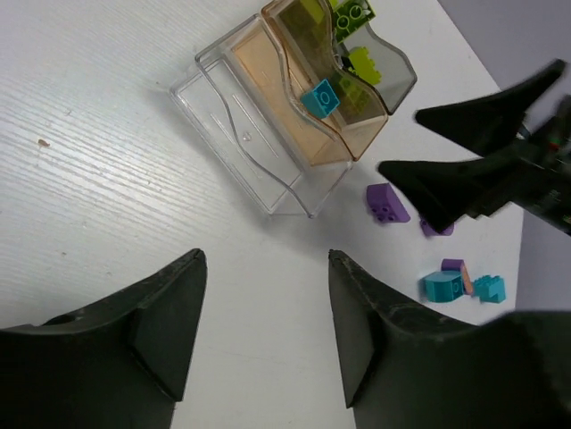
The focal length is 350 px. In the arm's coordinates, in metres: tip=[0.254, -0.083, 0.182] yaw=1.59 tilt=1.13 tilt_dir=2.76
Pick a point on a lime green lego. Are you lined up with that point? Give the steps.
Lime green lego: pixel (363, 66)
Spot straight below the gripper: (138, 255)
Gap right in the picture ~ 0.231 m
Gap up in the picture ~ 0.218 m
Picture right, in the arm's axes = (cos(yaw), sin(yaw)) = (cos(1.59), sin(1.59)) = (-0.019, 1.000)
Picture up, in the arm's axes = (-sin(yaw), cos(yaw)) = (-1.000, -0.019)
Move = gap right * picture right + gap up * picture up = 0.231 * (-0.019, 1.000) + 0.218 * (-1.000, -0.019) = (-0.222, 0.227) m
New position = tip + move = (0.254, -0.083) + (-0.222, 0.227) = (0.032, 0.144) m
Distance to move = sqrt((-0.222)**2 + 0.227**2) = 0.318 m
Lined up (within 0.02 m)? 0.318 >= 0.02, so no
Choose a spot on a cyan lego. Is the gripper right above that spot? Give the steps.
Cyan lego: pixel (322, 100)
Spot straight below the gripper: (138, 255)
Gap right in the picture ~ 0.170 m
Gap up in the picture ~ 0.162 m
Picture right, in the arm's axes = (cos(yaw), sin(yaw)) = (cos(1.59), sin(1.59)) = (-0.019, 1.000)
Picture up, in the arm's axes = (-sin(yaw), cos(yaw)) = (-1.000, -0.019)
Move = gap right * picture right + gap up * picture up = 0.170 * (-0.019, 1.000) + 0.162 * (-1.000, -0.019) = (-0.165, 0.167) m
New position = tip + move = (0.254, -0.083) + (-0.165, 0.167) = (0.089, 0.084) m
Distance to move = sqrt((-0.165)**2 + 0.167**2) = 0.235 m
Lined up (within 0.02 m)? 0.235 >= 0.02, so no
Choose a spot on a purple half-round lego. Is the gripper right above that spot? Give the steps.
Purple half-round lego: pixel (384, 201)
Spot straight below the gripper: (138, 255)
Gap right in the picture ~ 0.280 m
Gap up in the picture ~ 0.065 m
Picture right, in the arm's axes = (cos(yaw), sin(yaw)) = (cos(1.59), sin(1.59)) = (-0.019, 1.000)
Picture up, in the arm's axes = (-sin(yaw), cos(yaw)) = (-1.000, -0.019)
Move = gap right * picture right + gap up * picture up = 0.280 * (-0.019, 1.000) + 0.065 * (-1.000, -0.019) = (-0.070, 0.279) m
New position = tip + move = (0.254, -0.083) + (-0.070, 0.279) = (0.184, 0.196) m
Distance to move = sqrt((-0.070)**2 + 0.279**2) = 0.288 m
Lined up (within 0.02 m)? 0.288 >= 0.02, so no
